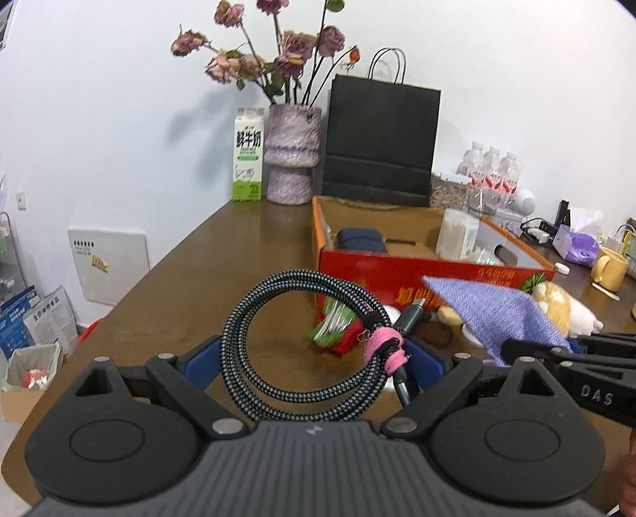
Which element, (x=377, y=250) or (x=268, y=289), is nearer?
(x=268, y=289)

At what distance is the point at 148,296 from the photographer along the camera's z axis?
32.0 cm

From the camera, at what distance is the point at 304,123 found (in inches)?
24.59

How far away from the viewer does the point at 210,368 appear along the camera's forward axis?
0.126 metres

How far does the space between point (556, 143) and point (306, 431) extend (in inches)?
43.21

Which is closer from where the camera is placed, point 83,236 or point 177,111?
point 177,111

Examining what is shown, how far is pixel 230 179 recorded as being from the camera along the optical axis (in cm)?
81.1

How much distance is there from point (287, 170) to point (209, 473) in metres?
0.694

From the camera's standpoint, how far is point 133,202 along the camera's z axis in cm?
85.1

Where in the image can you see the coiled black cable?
[301,346]

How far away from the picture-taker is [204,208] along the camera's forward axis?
0.853 meters

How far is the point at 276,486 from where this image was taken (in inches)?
1.62

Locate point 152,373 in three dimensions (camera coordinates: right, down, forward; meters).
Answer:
(-0.052, 0.034, 0.080)

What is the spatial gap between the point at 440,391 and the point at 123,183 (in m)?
1.062

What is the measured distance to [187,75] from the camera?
2.216 ft

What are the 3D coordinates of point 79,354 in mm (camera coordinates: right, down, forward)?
(-233, 87, 214)

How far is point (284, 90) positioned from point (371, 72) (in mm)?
234

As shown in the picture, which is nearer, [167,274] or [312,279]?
[312,279]
